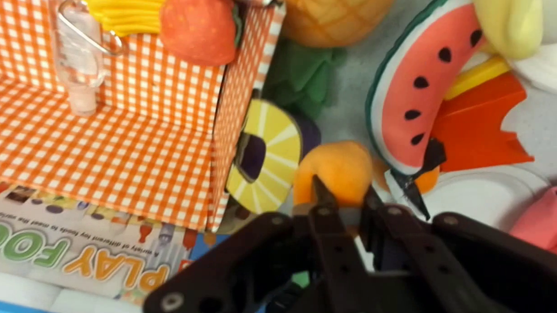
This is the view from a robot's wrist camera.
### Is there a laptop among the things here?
No, there isn't.

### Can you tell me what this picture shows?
A black gripper is at a rounded orange piece among colorful toy foods, beside an open box with an orange-and-white checked lining and some printed packaging.

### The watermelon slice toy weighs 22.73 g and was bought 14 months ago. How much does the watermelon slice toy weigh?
22.73 g

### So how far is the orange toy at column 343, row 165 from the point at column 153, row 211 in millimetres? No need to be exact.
169

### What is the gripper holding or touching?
A rounded orange toy piece

